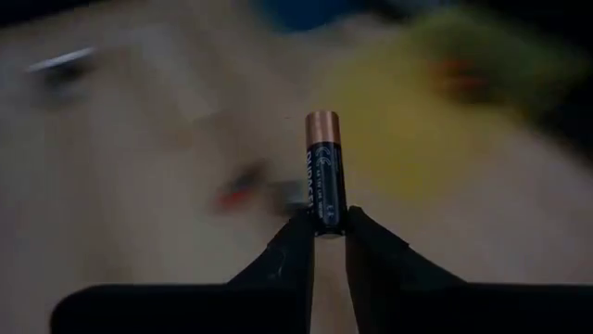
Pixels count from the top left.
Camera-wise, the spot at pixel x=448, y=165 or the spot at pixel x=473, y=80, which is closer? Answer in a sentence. Comparing how far the spot at pixel x=448, y=165 and the spot at pixel x=473, y=80 are from the camera, the nearer is the spot at pixel x=448, y=165.
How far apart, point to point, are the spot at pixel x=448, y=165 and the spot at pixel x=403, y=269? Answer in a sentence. In the real scene, the spot at pixel x=448, y=165 and the spot at pixel x=403, y=269 are separated by 233 mm, point to point.
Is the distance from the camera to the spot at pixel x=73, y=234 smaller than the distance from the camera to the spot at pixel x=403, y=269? no
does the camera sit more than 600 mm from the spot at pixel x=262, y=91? no
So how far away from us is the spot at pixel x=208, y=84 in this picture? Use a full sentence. The distance from the camera to the spot at pixel x=208, y=84 comes out to 328 mm.
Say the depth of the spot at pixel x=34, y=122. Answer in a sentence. Relative to the camera, the spot at pixel x=34, y=122 sits at a depth of 301 mm.
